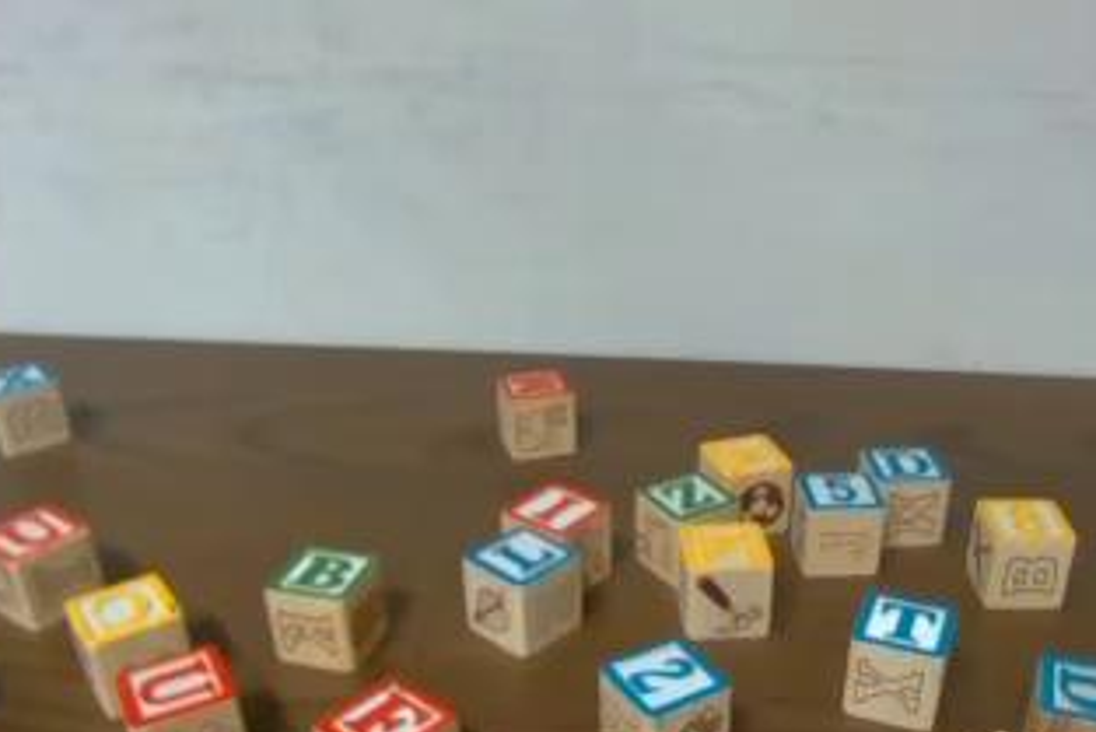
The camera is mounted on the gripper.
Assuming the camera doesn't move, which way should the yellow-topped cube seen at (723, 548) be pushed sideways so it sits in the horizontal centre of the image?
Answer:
left
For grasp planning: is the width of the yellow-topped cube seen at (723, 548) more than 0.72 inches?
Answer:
yes
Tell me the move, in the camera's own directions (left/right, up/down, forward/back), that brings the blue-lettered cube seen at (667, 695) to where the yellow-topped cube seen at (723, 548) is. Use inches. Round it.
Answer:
right 1, up 2 and forward 3
